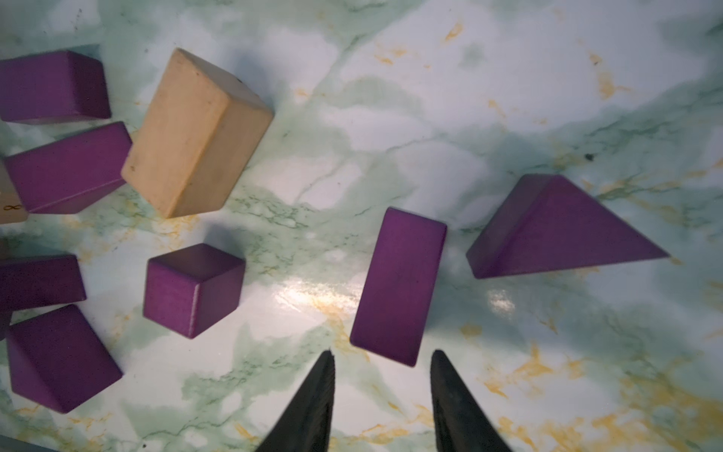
The depth of the purple brick at (x=399, y=285) is 4.4 inches.
The purple wedge at (x=547, y=230) lies at roughly 3.3 inches from the camera.
The spot at (x=271, y=15) appears at a camera distance of 4.7 inches.
The distance from the camera to the spot at (x=372, y=402) comes out to 5.5 inches.
The estimated depth of the spot at (x=509, y=204) from the camera is 4.2 inches.
